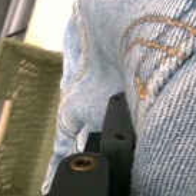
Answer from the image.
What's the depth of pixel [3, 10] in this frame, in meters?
1.227
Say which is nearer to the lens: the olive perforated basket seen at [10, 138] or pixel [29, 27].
olive perforated basket seen at [10, 138]
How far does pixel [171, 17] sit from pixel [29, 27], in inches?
22.3
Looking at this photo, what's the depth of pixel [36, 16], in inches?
24.0
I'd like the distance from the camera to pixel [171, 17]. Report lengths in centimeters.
7.7
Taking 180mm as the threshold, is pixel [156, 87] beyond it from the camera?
no
